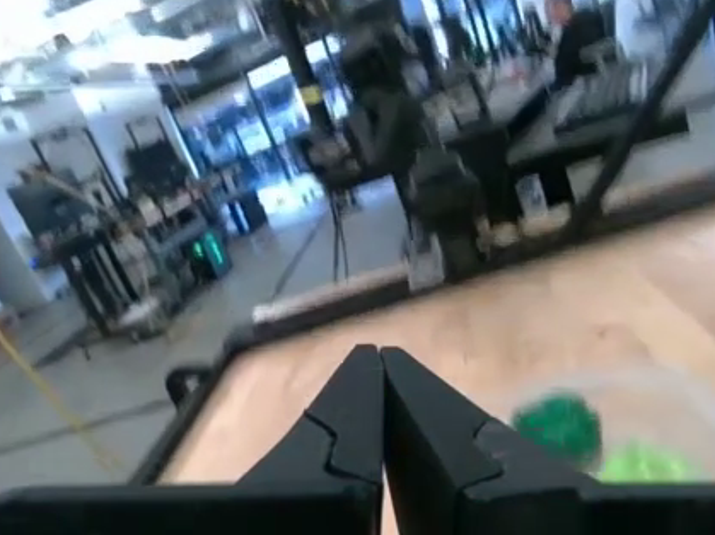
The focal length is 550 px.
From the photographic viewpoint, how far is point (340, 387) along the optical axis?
8.6 centimetres

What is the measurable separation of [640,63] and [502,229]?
63.2cm

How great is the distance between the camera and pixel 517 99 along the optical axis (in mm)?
1198

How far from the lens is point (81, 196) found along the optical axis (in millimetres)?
4015

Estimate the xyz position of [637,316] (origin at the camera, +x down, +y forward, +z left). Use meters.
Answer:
(0.046, 0.525, -0.261)

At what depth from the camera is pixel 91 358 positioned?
3.895 m

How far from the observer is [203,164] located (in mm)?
4949

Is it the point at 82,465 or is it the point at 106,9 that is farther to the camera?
the point at 106,9

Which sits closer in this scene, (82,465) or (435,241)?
(435,241)

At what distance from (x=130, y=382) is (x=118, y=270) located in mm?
1297

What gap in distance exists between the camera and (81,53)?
457.5cm

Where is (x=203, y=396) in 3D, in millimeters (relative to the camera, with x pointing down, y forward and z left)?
(169, 714, 202)

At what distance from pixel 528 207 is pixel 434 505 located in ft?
3.658

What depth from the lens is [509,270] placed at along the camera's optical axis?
737 millimetres

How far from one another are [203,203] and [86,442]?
2662 mm

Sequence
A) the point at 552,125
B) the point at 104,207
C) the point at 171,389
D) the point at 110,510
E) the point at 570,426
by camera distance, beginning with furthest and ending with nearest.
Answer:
the point at 104,207 > the point at 552,125 > the point at 171,389 > the point at 570,426 > the point at 110,510

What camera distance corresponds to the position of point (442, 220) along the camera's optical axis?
743 millimetres

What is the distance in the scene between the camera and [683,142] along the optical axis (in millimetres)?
932

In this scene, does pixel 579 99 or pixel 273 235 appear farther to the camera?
pixel 273 235

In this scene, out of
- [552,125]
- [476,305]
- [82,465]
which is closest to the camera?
[476,305]

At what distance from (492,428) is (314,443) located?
23 millimetres

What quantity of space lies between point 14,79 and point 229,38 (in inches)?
72.04

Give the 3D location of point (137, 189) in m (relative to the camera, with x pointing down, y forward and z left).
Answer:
(-0.608, 4.264, 1.728)
